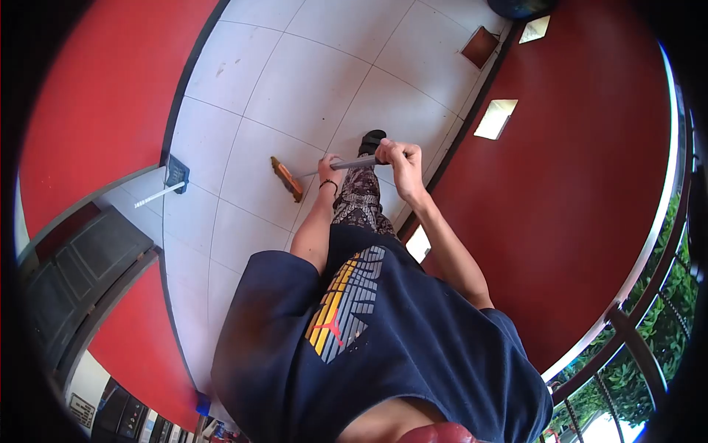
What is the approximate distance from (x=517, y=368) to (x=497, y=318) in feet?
0.426

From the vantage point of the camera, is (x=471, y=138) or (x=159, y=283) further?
(x=159, y=283)

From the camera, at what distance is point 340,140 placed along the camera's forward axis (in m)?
1.266

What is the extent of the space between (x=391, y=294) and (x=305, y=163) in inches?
46.38

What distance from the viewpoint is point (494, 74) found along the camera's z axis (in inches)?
40.51

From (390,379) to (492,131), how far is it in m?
1.305

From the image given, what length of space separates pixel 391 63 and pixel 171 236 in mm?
2252

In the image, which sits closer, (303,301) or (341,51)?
(303,301)

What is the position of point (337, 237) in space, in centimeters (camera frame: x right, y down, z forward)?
(-6.2, 3.9, 58.2)

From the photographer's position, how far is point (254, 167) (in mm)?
1316

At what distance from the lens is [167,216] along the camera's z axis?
1.471 meters

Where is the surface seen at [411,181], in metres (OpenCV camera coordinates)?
(0.081, -0.064, 0.353)

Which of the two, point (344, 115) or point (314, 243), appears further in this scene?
point (344, 115)

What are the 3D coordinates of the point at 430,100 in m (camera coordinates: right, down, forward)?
(0.420, -0.740, 1.184)

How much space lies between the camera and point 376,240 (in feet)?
2.009

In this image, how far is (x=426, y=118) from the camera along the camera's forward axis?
122.8cm

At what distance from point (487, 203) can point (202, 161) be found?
1.890m

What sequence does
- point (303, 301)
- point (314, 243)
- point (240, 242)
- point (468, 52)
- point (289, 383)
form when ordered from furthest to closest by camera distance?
point (240, 242) → point (468, 52) → point (314, 243) → point (303, 301) → point (289, 383)

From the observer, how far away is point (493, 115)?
101.4 cm

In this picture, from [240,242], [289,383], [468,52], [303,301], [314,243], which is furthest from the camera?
[240,242]

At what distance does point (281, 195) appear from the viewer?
1.384 metres

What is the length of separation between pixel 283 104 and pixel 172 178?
3.666 feet

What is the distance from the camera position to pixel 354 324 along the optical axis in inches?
9.31
